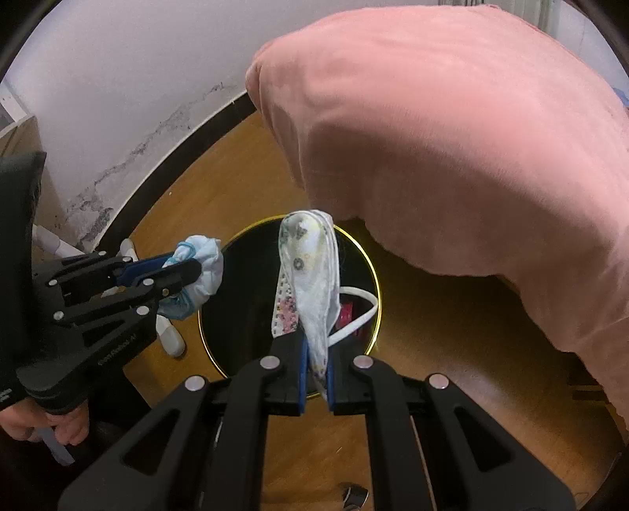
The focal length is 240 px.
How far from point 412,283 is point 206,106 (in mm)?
905

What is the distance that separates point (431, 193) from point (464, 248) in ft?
0.244

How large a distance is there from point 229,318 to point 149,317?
287 millimetres

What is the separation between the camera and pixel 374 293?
28.0cm

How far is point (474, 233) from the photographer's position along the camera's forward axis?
0.192 meters

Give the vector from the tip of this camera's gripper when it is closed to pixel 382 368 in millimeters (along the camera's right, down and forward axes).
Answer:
(21, 0, -56)

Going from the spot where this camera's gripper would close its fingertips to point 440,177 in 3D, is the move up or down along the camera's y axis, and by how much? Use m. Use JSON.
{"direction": "up", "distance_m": 0.103}

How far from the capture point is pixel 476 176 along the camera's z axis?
0.147m

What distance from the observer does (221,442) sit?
1.65 inches

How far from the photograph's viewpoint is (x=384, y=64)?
0.581ft

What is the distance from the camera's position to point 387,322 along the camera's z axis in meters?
0.472

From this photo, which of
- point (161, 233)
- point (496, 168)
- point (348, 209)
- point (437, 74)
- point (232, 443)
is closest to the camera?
point (232, 443)

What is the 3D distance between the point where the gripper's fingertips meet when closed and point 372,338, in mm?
150

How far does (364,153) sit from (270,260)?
0.255 metres

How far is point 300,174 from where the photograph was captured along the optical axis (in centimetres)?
38.9

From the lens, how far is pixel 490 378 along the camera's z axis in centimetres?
36.7

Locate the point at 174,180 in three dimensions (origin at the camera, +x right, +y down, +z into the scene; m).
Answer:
(-0.550, -0.305, 0.792)

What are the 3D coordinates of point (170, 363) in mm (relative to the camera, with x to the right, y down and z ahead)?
(-407, 293, 542)

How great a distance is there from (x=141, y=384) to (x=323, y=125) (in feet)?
2.694

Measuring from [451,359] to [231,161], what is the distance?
86.6 centimetres

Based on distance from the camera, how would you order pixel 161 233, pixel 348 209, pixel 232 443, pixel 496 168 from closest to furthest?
1. pixel 232 443
2. pixel 496 168
3. pixel 348 209
4. pixel 161 233

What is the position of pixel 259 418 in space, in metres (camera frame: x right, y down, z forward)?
(-0.015, 0.042, 0.053)

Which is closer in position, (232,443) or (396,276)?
(232,443)

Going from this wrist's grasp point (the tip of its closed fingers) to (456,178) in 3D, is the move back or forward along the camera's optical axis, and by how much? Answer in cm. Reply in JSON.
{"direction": "forward", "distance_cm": 3.2}

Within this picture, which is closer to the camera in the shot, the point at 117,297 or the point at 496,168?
the point at 117,297

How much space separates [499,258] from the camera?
0.197m

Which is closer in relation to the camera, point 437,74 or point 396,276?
point 437,74
